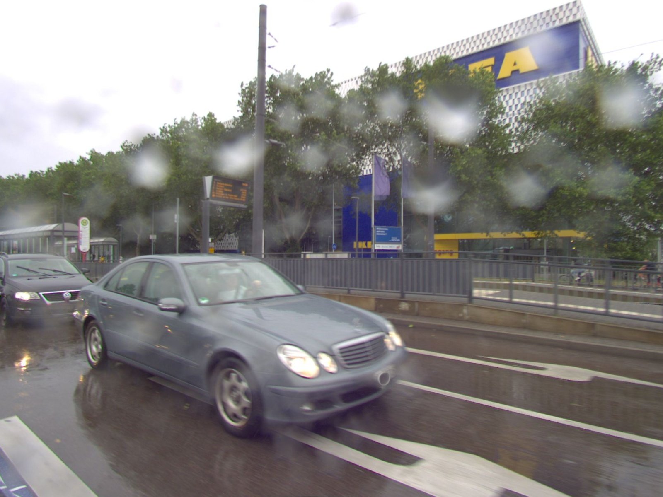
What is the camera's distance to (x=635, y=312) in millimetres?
7385

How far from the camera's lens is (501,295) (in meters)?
9.26

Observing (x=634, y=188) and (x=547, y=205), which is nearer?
(x=634, y=188)

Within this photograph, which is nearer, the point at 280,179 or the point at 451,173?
the point at 451,173

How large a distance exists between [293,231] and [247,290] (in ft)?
131

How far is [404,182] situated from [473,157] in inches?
297

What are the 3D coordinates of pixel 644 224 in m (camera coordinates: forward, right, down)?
(29.96, 21.80, -1.61)

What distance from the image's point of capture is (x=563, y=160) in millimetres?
32760

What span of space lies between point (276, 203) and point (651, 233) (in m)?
32.7

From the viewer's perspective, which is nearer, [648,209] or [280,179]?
[648,209]

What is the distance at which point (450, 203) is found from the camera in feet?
127

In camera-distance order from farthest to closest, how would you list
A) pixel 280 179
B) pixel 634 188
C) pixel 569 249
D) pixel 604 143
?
pixel 569 249 > pixel 280 179 > pixel 604 143 > pixel 634 188

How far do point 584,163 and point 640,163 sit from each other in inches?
224

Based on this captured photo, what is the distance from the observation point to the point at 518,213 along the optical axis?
114 ft

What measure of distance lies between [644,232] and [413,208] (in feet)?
61.1

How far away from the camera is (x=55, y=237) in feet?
77.7

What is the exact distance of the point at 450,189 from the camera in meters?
37.7

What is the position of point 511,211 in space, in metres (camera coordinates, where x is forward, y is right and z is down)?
(42.48, 18.05, -3.60)

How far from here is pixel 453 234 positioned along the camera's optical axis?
5952cm

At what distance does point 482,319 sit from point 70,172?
73.9 meters

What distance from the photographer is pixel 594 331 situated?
258 inches

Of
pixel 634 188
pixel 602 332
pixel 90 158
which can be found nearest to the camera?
pixel 602 332

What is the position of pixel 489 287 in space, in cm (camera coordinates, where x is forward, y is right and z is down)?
(767, 287, 68)
